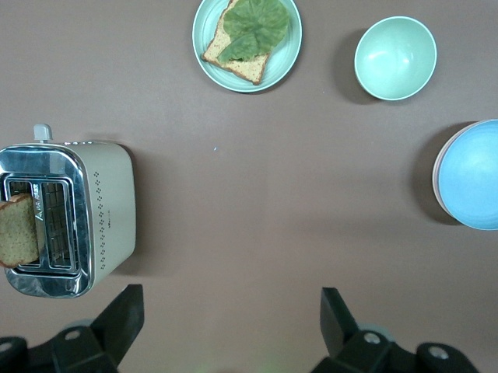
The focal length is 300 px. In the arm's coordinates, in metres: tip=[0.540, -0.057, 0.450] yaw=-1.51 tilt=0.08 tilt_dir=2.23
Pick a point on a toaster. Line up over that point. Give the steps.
Toaster: pixel (78, 182)
Going straight down, the gripper lands at: (262, 190)
Error right in the picture ≈ -0.266 m
Error up in the picture ≈ 0.040 m
Picture right, in the arm's axes = (cos(yaw), sin(yaw)) = (cos(-1.51), sin(-1.51)) = (0.061, -0.998)
Picture up, in the arm's axes = (-sin(yaw), cos(yaw)) = (0.998, 0.061)
Move = error right * picture right + error up * picture up = -0.266 * (0.061, -0.998) + 0.040 * (0.998, 0.061) = (0.024, 0.268) m
New position = tip + move = (0.540, -0.057) + (0.024, 0.268) = (0.564, 0.211) m
Length of the move = sqrt(0.024^2 + 0.268^2) = 0.269 m
Lined up to begin with (within 0.02 m)? 0.269 >= 0.02, so no
